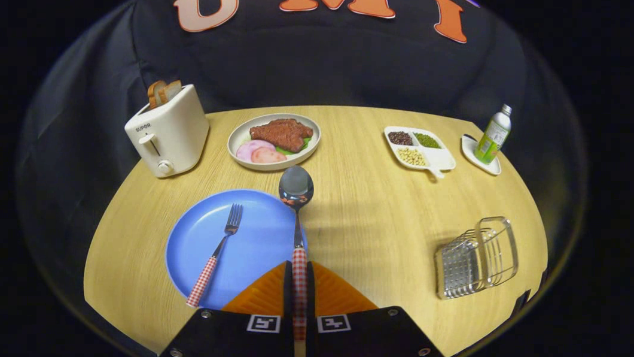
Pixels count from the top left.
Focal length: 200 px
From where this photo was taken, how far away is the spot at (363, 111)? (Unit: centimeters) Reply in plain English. From the viewpoint of this photo, the spot at (363, 111) is 56.4 cm away.
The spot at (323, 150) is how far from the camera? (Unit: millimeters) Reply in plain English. Relative to the camera, the spot at (323, 150) sits at a depth of 415 mm.
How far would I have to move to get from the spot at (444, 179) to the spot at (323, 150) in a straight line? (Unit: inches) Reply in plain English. Between the spot at (444, 179) and the spot at (323, 150), the distance is 10.6 in.
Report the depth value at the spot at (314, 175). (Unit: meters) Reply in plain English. Looking through the camera, the spot at (314, 175) is about 0.359 m away.
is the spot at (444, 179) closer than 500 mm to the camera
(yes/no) Yes.
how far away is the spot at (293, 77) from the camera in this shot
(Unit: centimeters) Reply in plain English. Measured from the camera, the spot at (293, 77) is 57.8 cm away.
